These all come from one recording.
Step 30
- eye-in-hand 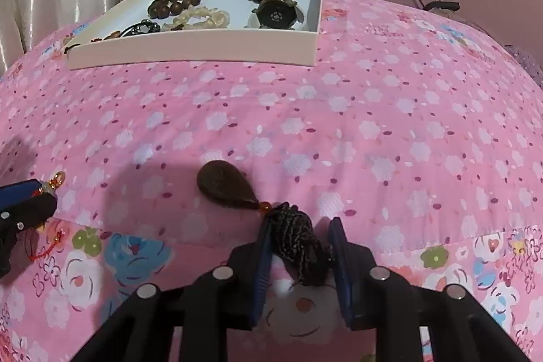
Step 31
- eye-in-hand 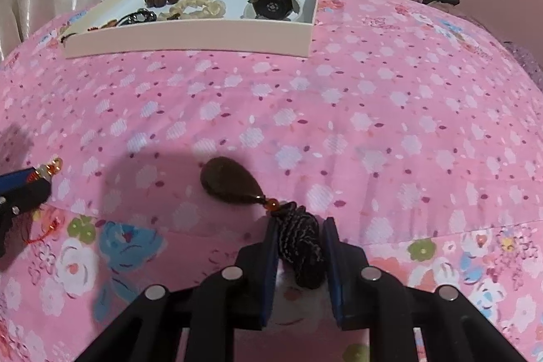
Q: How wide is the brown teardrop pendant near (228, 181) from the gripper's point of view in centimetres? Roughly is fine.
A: 2 centimeters
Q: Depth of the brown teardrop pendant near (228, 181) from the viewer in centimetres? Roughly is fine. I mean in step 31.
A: 14 centimeters
